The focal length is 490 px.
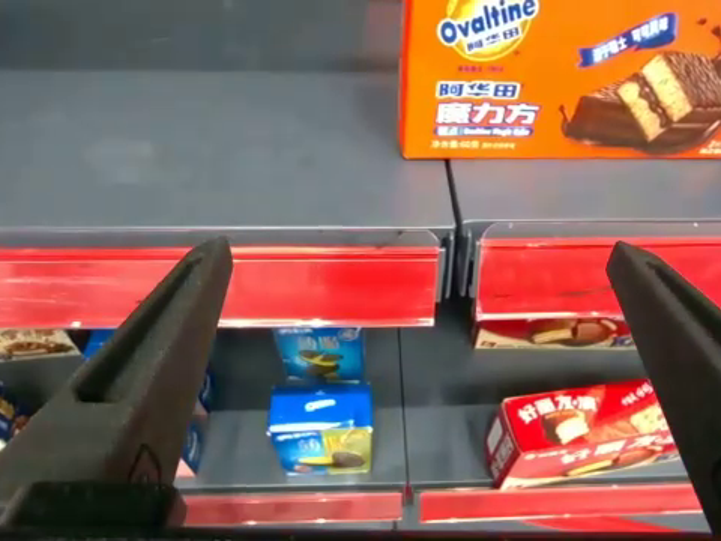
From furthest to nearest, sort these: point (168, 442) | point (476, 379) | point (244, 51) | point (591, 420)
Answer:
point (476, 379) > point (591, 420) > point (244, 51) > point (168, 442)

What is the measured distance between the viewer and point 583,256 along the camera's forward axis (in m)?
0.217

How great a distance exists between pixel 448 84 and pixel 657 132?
0.111 metres

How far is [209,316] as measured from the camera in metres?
0.106

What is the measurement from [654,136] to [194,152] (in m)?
0.236

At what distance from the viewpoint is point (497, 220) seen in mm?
223

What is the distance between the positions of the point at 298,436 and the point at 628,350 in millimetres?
440

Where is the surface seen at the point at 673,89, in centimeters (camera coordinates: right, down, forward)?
(14.6, -8.5, 21.6)

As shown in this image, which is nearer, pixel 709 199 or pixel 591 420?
pixel 709 199

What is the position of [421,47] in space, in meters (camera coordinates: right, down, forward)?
(0.026, -0.097, 0.208)

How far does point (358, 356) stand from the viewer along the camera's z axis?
56.9 centimetres

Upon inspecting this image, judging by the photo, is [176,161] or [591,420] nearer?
[176,161]

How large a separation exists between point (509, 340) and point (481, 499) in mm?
196

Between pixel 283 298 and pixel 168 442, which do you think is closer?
pixel 168 442

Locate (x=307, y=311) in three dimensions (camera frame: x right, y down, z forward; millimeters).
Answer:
(-25, 20, 234)

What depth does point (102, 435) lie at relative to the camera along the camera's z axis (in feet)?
0.232

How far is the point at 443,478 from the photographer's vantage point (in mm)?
542

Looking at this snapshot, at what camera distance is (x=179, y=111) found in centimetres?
27.9

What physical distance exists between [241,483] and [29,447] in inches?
20.83

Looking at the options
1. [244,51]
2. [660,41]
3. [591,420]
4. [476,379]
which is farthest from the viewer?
[476,379]

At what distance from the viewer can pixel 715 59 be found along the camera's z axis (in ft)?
0.670

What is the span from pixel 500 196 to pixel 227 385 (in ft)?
1.596

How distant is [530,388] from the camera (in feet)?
1.962
